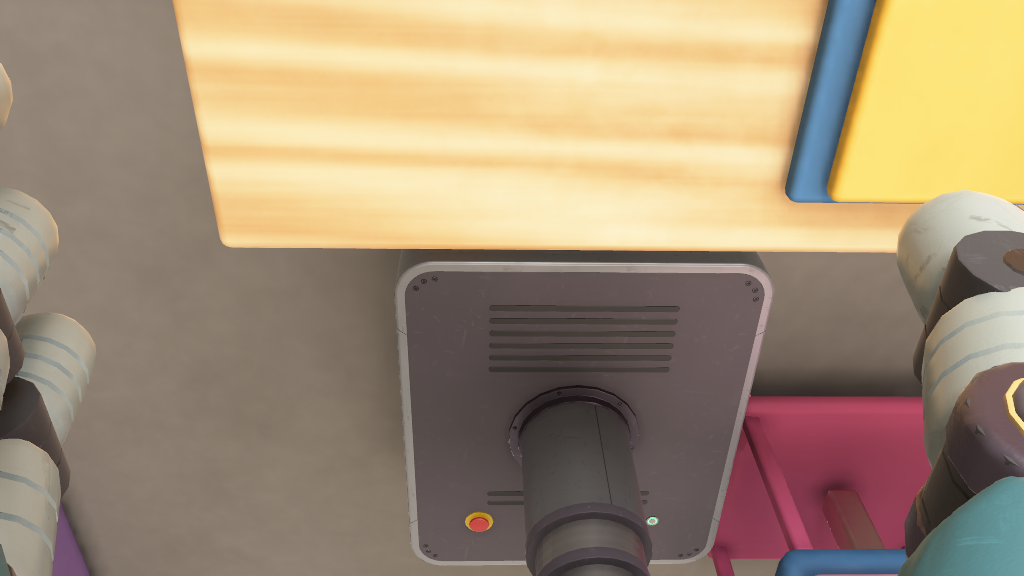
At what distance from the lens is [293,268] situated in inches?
56.08

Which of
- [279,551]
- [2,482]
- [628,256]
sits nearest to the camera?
[2,482]

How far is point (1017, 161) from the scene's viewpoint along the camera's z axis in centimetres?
51.0

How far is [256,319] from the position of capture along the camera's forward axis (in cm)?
148.3

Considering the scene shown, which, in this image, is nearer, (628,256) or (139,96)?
(628,256)

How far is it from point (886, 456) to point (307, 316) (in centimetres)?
112.3

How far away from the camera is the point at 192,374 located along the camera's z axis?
1.549 m

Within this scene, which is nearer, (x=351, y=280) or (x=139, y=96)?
(x=139, y=96)

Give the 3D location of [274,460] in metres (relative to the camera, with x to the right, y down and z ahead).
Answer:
(-0.491, 0.357, 1.680)

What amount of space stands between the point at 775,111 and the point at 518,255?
0.620 meters

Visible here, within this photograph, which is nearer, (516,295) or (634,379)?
(516,295)

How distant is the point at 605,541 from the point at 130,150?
3.097 ft

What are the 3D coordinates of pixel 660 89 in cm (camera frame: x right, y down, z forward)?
(9.4, -12.6, 51.5)

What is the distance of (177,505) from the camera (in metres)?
1.746

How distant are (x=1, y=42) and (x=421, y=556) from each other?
1.050 meters

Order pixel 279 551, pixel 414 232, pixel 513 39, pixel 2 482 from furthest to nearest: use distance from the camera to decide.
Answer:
pixel 279 551, pixel 414 232, pixel 513 39, pixel 2 482

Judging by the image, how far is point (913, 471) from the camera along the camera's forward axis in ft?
5.169

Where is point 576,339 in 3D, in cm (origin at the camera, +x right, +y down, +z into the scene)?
(9.4, 7.5, 117.8)

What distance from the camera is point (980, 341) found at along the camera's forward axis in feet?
0.491

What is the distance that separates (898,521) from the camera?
1655 millimetres

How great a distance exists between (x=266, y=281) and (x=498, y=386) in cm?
49.4

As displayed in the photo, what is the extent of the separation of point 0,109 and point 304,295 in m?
1.310

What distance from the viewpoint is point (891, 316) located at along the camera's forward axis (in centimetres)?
151.7
